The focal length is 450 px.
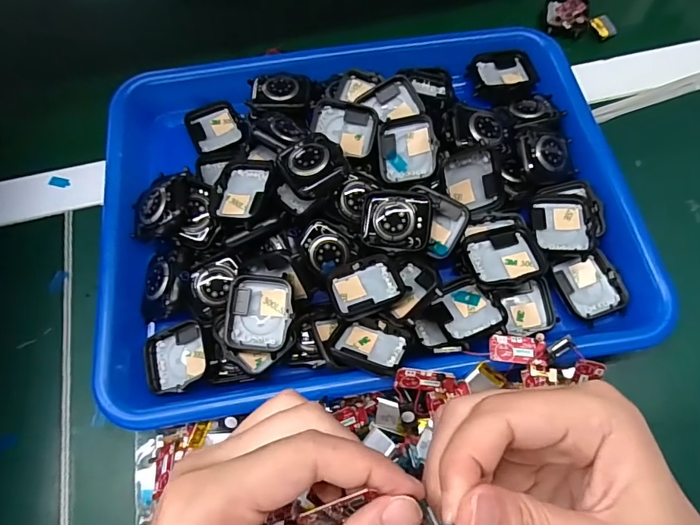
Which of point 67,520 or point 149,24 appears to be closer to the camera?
point 67,520

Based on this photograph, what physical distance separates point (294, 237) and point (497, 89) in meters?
0.188

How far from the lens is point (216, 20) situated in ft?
3.152

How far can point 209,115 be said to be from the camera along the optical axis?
1.103 feet

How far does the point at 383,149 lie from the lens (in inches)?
11.59

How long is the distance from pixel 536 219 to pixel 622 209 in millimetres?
50

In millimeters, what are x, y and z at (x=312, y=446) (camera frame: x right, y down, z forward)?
(-12, 59, 145)

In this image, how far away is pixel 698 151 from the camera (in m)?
0.332

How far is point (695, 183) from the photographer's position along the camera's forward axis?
1.080 feet

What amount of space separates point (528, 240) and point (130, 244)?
0.797ft

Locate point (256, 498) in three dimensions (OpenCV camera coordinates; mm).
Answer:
(-28, 71, 136)

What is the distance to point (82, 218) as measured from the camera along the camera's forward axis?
0.338 meters

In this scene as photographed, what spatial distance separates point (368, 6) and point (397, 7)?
0.307ft

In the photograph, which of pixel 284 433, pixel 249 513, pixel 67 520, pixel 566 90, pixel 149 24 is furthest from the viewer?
pixel 149 24

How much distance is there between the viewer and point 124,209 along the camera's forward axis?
0.288 meters

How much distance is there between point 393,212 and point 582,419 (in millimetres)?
149

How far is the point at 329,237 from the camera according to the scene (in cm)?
27.3

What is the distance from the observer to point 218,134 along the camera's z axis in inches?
13.02

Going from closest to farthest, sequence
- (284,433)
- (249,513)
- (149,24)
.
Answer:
(249,513) < (284,433) < (149,24)

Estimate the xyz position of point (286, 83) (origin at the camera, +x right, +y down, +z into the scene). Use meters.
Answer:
(-0.044, -0.125, 0.317)

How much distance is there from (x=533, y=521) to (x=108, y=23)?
95.2 centimetres

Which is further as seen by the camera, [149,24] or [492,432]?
[149,24]

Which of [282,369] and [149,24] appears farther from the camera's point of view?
[149,24]
